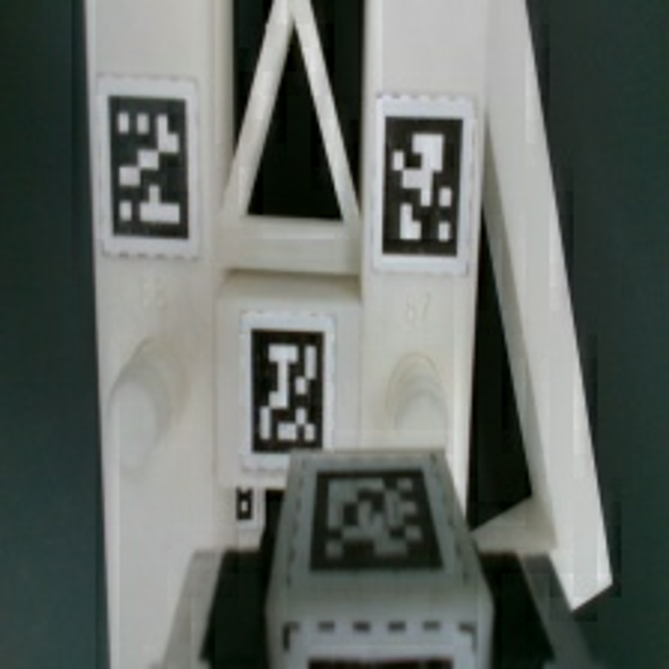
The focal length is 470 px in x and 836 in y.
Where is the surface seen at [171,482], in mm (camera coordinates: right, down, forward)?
(-46, 23, 129)

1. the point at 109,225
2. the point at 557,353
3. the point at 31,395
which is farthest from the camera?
the point at 31,395

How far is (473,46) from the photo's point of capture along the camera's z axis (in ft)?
0.393

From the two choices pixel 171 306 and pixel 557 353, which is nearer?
pixel 171 306

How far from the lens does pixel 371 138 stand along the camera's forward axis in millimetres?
122

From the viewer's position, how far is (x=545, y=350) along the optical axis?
0.654 feet

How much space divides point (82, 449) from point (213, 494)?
138 mm

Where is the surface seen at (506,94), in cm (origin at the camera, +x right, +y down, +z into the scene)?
(6.5, -5.2, 18.5)

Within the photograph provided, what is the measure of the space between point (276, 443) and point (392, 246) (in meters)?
0.044

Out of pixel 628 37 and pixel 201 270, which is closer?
pixel 201 270

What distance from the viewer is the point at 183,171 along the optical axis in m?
0.121

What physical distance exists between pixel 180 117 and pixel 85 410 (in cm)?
14.8

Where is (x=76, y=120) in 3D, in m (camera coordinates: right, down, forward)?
(-0.118, -0.053, 0.213)

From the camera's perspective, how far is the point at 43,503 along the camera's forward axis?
23.6cm

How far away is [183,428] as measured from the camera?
0.127m

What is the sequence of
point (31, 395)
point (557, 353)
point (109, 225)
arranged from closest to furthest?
point (109, 225) < point (557, 353) < point (31, 395)

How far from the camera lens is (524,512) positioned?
22.8cm

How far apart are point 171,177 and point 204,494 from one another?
48mm

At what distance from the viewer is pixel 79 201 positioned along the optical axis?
218 mm

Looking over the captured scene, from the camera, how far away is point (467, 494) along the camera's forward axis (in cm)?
23.9

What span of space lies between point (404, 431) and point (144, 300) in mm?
70

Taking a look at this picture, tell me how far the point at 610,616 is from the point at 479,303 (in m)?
0.122

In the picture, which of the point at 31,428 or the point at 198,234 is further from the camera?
the point at 31,428
